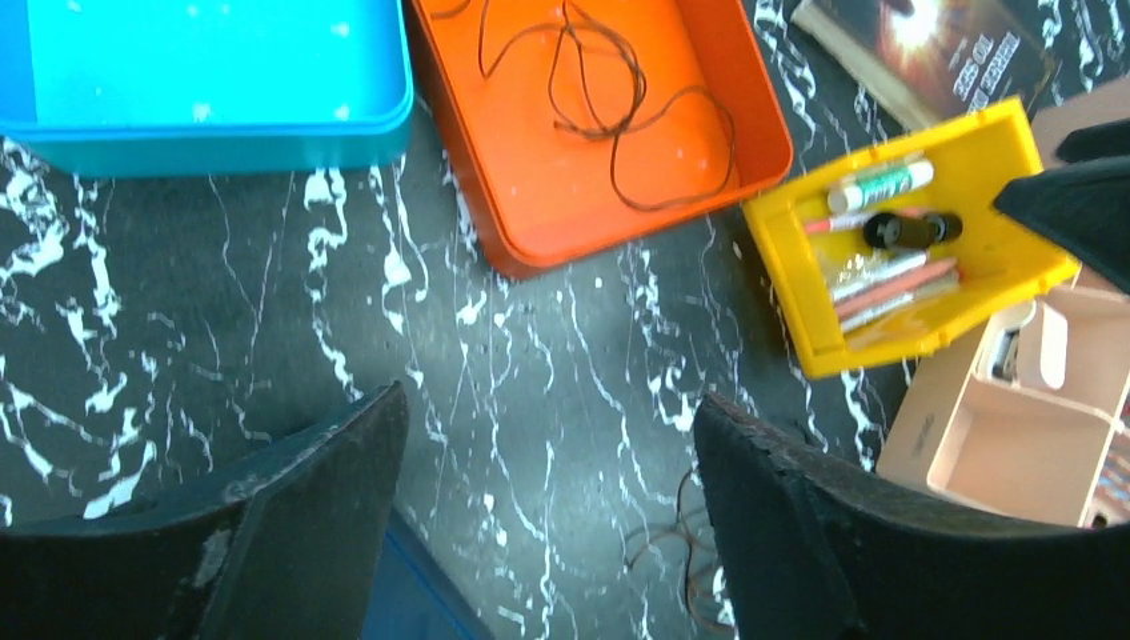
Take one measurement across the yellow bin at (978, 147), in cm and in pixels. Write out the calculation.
Physical span: about 12.2 cm
Opposite edges: (878, 145), (947, 344)
Span in pixels = sqrt((947 - 878)^2 + (344 - 145)^2) = 211 px
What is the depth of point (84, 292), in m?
0.289
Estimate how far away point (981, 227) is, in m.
0.401
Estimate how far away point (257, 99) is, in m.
0.316
